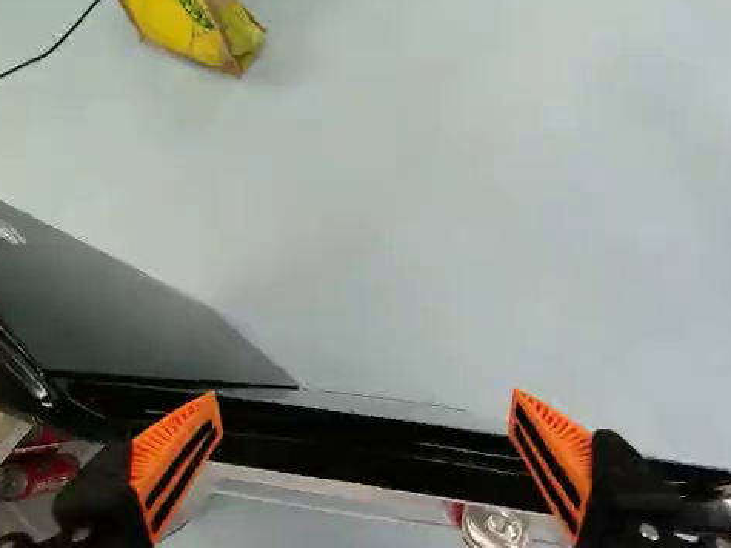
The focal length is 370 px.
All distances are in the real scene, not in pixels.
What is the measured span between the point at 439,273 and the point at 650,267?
23.35 inches

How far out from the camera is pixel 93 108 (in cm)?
135.7

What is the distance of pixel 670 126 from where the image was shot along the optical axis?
3.905 feet

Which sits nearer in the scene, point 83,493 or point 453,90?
point 83,493

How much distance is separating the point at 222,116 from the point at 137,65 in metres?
0.41

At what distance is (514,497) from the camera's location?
20.6cm

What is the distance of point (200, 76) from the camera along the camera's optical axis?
1.37 metres

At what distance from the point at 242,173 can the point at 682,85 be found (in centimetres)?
143.7

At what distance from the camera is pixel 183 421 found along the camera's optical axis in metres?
0.14

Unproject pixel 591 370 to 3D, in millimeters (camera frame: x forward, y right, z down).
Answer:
(975, 612, 261)

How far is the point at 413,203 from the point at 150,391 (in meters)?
1.00

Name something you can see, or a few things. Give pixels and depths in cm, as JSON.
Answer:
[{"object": "door-rack soda can", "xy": [493, 531], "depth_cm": 25.0}]

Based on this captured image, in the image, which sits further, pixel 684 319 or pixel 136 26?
pixel 136 26

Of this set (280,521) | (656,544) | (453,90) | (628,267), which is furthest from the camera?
(453,90)

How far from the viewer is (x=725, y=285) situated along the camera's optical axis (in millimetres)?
1023

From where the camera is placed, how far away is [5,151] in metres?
1.31

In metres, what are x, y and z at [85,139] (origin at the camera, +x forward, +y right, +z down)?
(1.321, -0.978, -0.465)

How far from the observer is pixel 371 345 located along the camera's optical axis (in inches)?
40.54
